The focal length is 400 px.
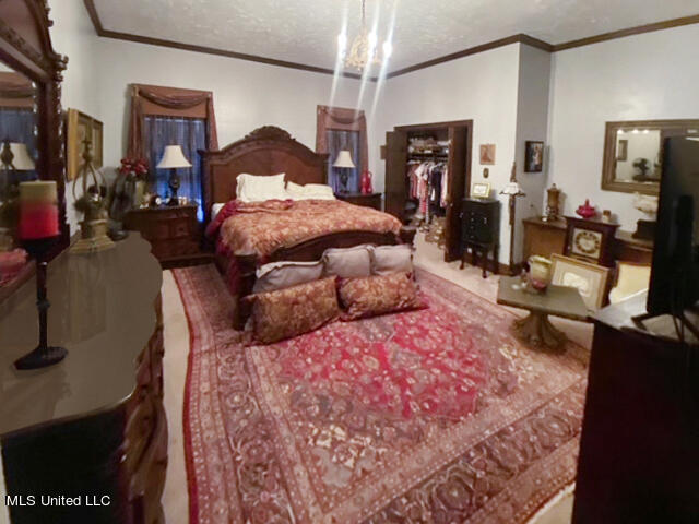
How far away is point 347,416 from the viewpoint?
212cm

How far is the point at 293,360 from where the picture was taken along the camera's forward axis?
2654 millimetres

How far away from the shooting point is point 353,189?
21.6 ft

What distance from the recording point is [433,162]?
20.8 feet

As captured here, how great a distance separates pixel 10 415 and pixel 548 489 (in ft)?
6.22

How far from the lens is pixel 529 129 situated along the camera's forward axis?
4.52 metres

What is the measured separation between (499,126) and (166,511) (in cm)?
462

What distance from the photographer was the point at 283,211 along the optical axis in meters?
4.46

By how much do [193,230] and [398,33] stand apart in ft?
10.6

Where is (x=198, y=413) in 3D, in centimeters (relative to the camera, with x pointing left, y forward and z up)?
(81, 214, -81)

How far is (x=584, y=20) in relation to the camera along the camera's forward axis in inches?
149

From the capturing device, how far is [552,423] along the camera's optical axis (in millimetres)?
2098

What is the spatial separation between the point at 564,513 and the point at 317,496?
99 cm

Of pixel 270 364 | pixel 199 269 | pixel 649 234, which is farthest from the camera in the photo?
pixel 199 269

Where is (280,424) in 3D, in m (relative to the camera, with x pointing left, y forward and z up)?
(0.36, 2.06, -0.84)

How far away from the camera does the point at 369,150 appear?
262 inches

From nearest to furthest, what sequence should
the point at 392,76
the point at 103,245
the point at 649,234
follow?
1. the point at 103,245
2. the point at 649,234
3. the point at 392,76

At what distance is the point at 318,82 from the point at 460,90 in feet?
6.89

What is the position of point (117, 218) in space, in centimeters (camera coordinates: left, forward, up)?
(181, 312, 34)

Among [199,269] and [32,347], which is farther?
[199,269]

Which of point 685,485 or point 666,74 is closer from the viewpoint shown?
point 685,485

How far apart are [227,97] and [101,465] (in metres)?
5.17

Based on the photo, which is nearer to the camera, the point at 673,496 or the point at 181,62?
the point at 673,496
